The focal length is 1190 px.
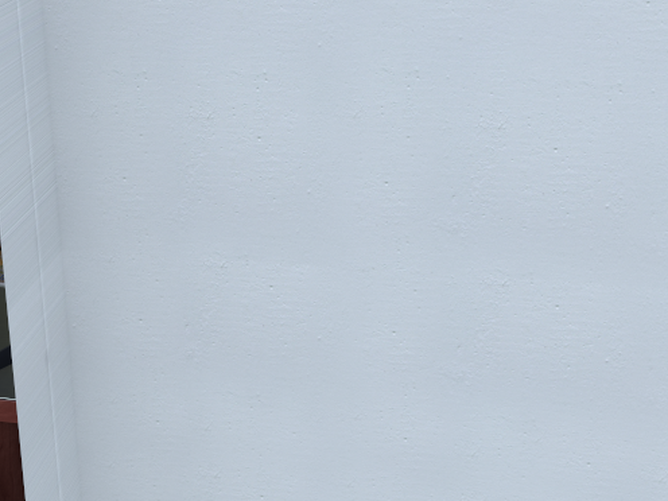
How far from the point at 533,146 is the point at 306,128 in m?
0.30

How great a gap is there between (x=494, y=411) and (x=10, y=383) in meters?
1.23

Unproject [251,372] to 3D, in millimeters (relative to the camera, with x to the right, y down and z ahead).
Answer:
(-123, 178, 1788)

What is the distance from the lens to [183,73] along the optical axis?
1615mm

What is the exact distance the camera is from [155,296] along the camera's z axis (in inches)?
69.3

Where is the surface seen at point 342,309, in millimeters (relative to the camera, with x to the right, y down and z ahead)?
(11, 82, 1726)

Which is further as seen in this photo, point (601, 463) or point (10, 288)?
point (601, 463)

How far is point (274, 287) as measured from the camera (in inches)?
68.0

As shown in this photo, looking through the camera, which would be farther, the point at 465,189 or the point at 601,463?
the point at 601,463

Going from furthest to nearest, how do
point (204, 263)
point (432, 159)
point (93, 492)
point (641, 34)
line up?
1. point (93, 492)
2. point (204, 263)
3. point (432, 159)
4. point (641, 34)

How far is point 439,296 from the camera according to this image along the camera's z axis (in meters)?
1.70

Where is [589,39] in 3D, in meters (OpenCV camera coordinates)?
(0.32, -0.27, 1.53)

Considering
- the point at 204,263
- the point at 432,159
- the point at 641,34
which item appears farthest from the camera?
the point at 204,263

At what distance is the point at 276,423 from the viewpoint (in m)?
1.82

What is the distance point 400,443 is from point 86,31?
0.75m

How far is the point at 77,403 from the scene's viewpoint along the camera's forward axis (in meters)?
1.86

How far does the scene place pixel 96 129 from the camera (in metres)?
1.67

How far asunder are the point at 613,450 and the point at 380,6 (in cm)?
70

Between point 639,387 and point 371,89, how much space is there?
1.80 feet

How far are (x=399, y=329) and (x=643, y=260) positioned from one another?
34 centimetres

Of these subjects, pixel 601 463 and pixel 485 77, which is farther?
pixel 601 463

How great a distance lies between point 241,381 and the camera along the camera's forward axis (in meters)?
1.80

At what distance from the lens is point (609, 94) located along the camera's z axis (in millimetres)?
1551
